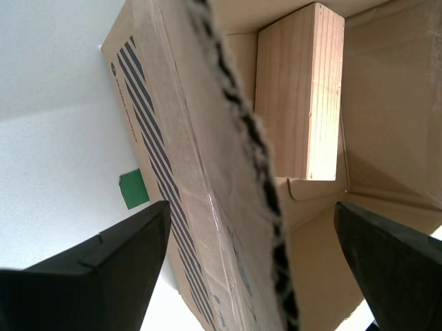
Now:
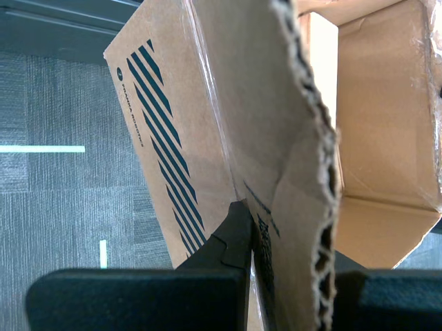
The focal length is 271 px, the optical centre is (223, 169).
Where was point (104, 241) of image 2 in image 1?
hidden
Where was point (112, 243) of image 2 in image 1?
hidden
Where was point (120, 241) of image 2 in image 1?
hidden
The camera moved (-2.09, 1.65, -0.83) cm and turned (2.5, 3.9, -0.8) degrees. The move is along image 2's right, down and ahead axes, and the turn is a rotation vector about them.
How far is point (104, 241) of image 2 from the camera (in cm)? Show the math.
In image 1: hidden, so can't triangulate
Depth ≈ 30.7 cm
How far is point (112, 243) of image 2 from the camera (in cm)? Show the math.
In image 1: hidden, so can't triangulate
Depth ≈ 31.1 cm
